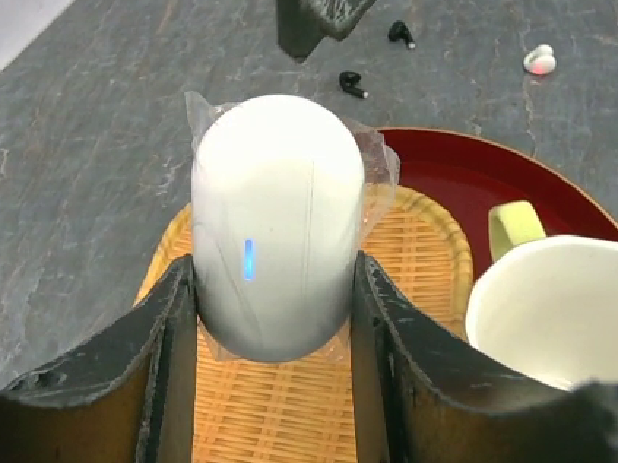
[INFO] the white charging case at pixel (276, 171) breadth: 37 millimetres.
[INFO] lens-to-white charging case at pixel (276, 171) distance: 120 millimetres.
[INFO] the cup at pixel (569, 310) distance from lens: 236 millimetres.
[INFO] the white charging case at pixel (276, 171) maximum length: 62 millimetres.
[INFO] the red plate at pixel (469, 174) depth estimate: 390 millimetres.
